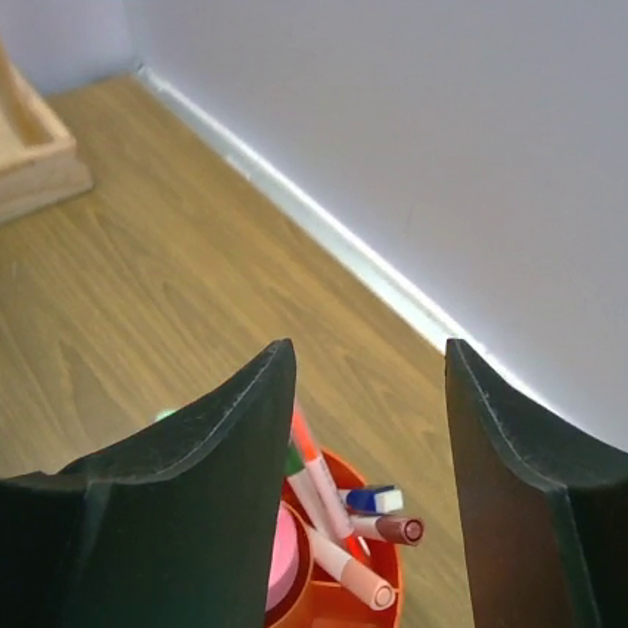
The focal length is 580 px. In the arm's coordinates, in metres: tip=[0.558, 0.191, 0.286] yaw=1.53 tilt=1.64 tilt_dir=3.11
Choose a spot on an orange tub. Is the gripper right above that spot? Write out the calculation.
Orange tub: at (317, 602)
Where the gripper would land: (335, 564)
Error right in the picture ≈ -0.007 m
Error up in the picture ≈ -0.007 m
Picture right, in the arm's axes = (cos(yaw), sin(yaw)) = (cos(1.53), sin(1.53)) = (0.041, 0.999)
Picture up, in the arm's axes = (-sin(yaw), cos(yaw)) = (-0.999, 0.041)
Move = error right × picture right + error up × picture up = -0.007 × (0.041, 0.999) + (-0.007) × (-0.999, 0.041) = (0.007, -0.007) m
Target = tip + move = (0.558, 0.191) + (0.007, -0.007) = (0.565, 0.184) m
Length of the move = √(0.007² + (-0.007)²) = 0.010 m
Lined up (within 0.02 m)? 0.010 < 0.02, so yes
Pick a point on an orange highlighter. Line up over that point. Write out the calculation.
Orange highlighter: at (339, 524)
Where the gripper would land: (335, 564)
Error right in the picture ≈ 0.001 m
Error up in the picture ≈ 0.024 m
Picture right, in the arm's axes = (cos(yaw), sin(yaw)) = (cos(1.53), sin(1.53)) = (0.041, 0.999)
Picture up, in the arm's axes = (-sin(yaw), cos(yaw)) = (-0.999, 0.041)
Move = error right × picture right + error up × picture up = 0.001 × (0.041, 0.999) + 0.024 × (-0.999, 0.041) = (-0.024, 0.002) m
Target = tip + move = (0.558, 0.191) + (-0.024, 0.002) = (0.534, 0.193) m
Length of the move = √((-0.024)² + 0.002²) = 0.024 m
Already lined up (within 0.02 m)? 0.024 ≥ 0.02, so no
